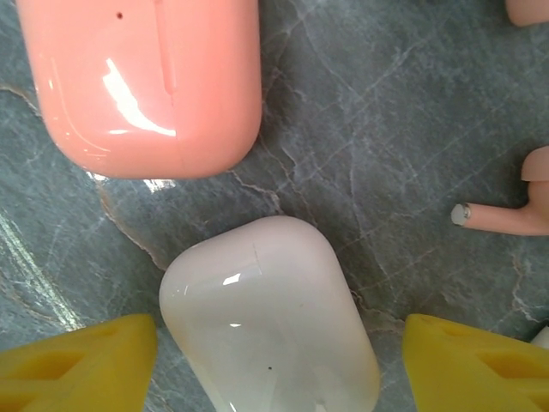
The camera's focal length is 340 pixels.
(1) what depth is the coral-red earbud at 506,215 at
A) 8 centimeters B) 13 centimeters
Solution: A
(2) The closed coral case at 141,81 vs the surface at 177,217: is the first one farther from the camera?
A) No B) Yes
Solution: A
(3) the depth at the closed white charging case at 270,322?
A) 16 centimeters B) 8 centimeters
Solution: B
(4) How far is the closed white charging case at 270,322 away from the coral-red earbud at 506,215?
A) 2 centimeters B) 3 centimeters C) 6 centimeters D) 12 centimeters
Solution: C
